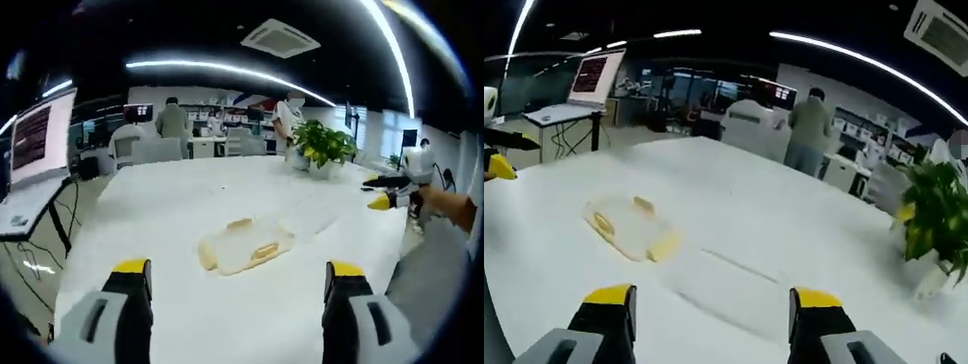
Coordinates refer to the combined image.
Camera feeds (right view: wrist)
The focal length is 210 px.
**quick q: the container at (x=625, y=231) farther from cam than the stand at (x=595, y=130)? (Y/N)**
N.

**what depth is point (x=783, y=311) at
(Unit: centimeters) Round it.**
25

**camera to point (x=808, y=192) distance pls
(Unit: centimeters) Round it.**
78

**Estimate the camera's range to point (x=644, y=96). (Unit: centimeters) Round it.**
476

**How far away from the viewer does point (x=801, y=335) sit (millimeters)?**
64

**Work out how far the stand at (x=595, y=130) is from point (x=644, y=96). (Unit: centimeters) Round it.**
470

